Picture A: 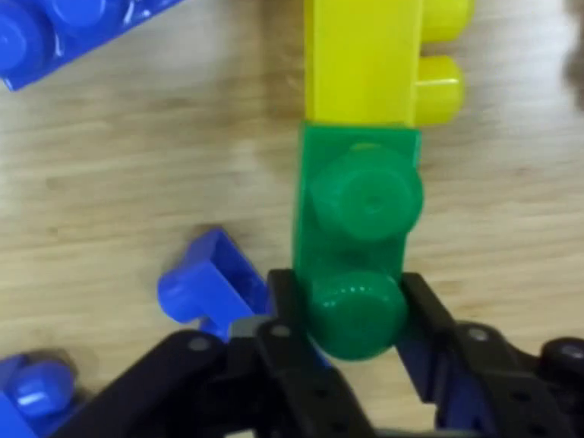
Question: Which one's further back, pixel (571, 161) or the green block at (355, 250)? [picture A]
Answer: pixel (571, 161)

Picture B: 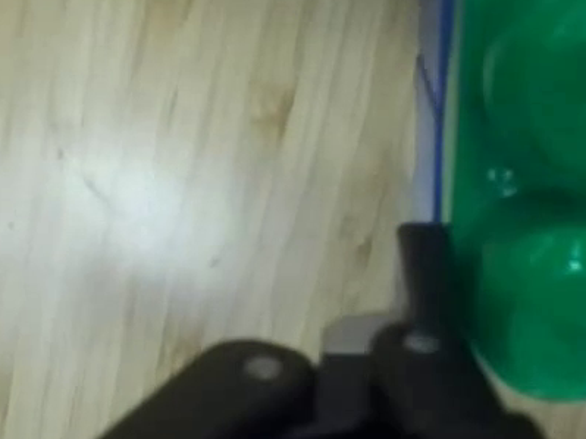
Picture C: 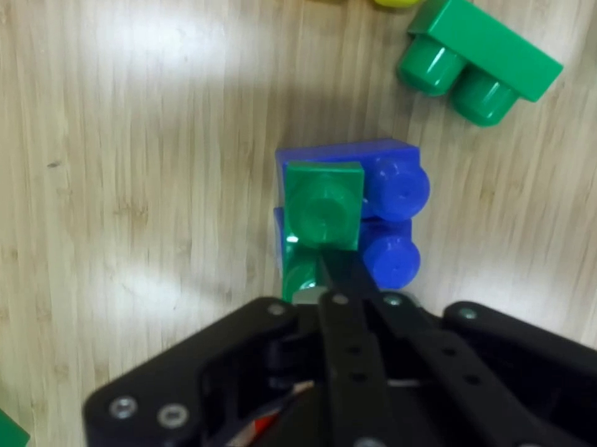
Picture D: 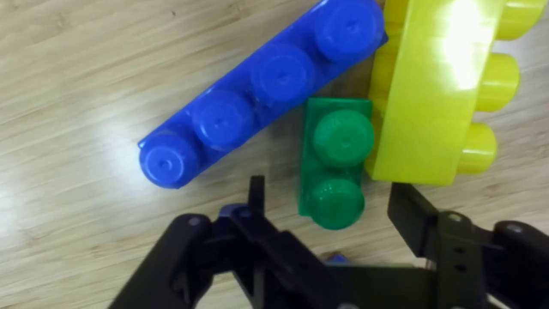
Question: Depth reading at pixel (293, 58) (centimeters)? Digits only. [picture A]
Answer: 23.4

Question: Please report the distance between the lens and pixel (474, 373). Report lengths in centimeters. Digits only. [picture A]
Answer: 10.9

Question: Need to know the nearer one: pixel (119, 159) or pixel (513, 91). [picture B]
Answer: pixel (513, 91)

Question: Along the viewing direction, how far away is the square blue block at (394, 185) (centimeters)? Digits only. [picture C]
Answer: 18.5

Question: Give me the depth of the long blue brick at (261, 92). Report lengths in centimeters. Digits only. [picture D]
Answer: 12.9

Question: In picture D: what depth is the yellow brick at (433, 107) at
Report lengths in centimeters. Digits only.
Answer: 13.6

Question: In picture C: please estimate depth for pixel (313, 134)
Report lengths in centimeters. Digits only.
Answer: 24.2

